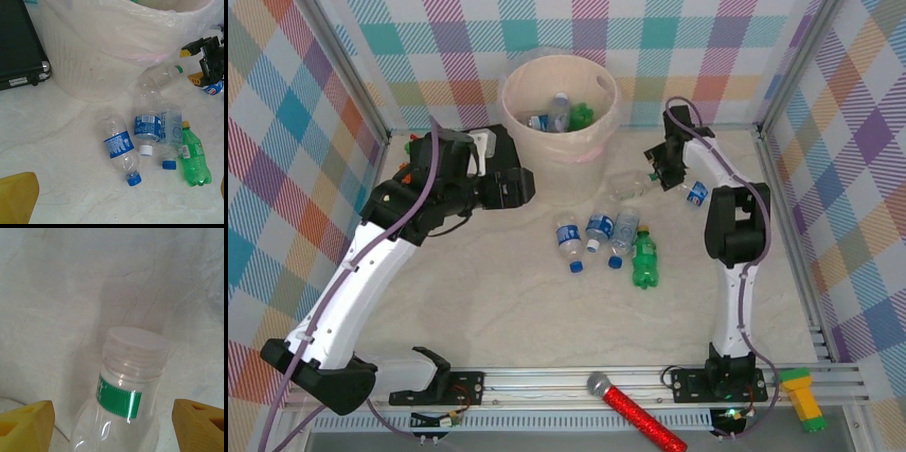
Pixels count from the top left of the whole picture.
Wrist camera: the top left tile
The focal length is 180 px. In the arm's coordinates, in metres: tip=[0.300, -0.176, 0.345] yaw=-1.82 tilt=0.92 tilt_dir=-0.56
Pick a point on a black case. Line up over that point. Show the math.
Black case: at (9, 42)
Spot straight below the gripper: (68, 189)
Gap right in the picture: about -0.152 m
Gap up in the picture: about 0.267 m
Picture right, in the arm's axes = (cos(yaw), sin(yaw)) = (cos(-1.82), sin(-1.82)) = (-0.247, -0.969)
Picture up, in the arm's axes = (-sin(yaw), cos(yaw)) = (0.969, -0.247)
Move = gap right * picture right + gap up * picture up = -0.152 * (-0.247, -0.969) + 0.267 * (0.969, -0.247) = (0.296, 0.081) m
Target = tip + move = (0.300, -0.176) + (0.296, 0.081) = (0.596, -0.095) m
Length of the move = sqrt(0.296^2 + 0.081^2) = 0.307 m
Lined up before the move (within 0.02 m)? 0.307 >= 0.02, so no
